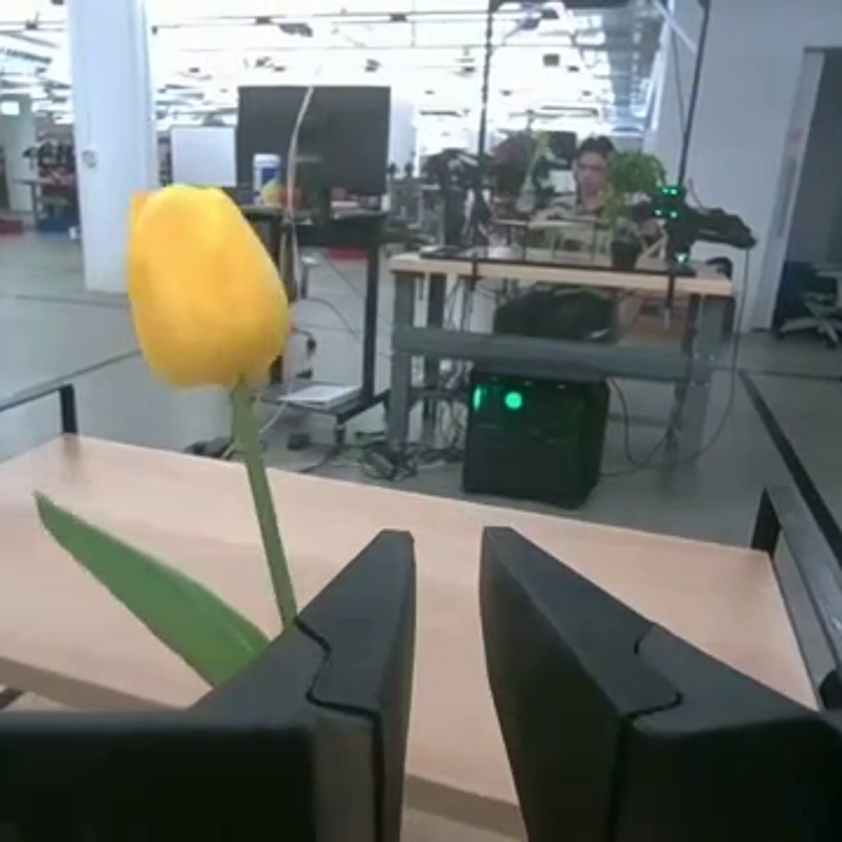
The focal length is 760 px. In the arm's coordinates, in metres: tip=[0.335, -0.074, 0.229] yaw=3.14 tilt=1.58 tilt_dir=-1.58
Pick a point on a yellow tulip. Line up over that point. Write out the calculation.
Yellow tulip: pixel (199, 279)
Going straight down, the gripper lands: below the image
Error right in the image ≈ -0.054 m
Error up in the image ≈ 0.089 m
Image right, in the arm's axes = (cos(yaw), sin(yaw)) = (cos(3.14), sin(3.14)) = (-1.000, 0.002)
Image up, in the arm's axes = (-sin(yaw), cos(yaw)) = (-0.002, -1.000)
Move = error right × image right + error up × image up = -0.054 × (-1.000, 0.002) + 0.089 × (-0.002, -1.000) = (0.054, -0.089) m
Goal = tip + move = (0.335, -0.074) + (0.054, -0.089) = (0.389, -0.163) m
Length of the move = √(0.054² + (-0.089)²) = 0.104 m
Lined up to begin with (within 0.02 m)? 0.104 ≥ 0.02, so no
